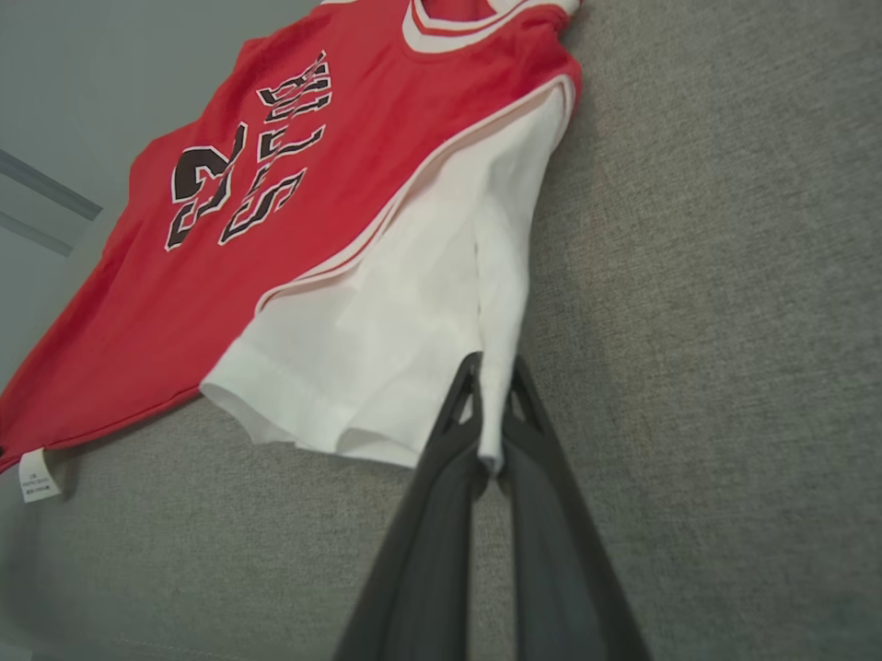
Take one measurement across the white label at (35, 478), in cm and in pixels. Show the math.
Physical size ~ 3.1 cm
Endpoints: (26, 454), (43, 498)
Size in pixels = sqrt((43 - 26)**2 + (498 - 454)**2) = 47 px
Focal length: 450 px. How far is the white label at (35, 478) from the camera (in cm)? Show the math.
Depth = focal length * physical size / size in pixels = 450 * 3.1 / 47 = 29.7 cm
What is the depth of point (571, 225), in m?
0.148
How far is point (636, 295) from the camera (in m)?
0.131
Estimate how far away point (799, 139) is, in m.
0.121
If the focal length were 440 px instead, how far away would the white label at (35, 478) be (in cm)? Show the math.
Depth = focal length * physical size / size in pixels = 440 * 3.1 / 47 = 29.0 cm
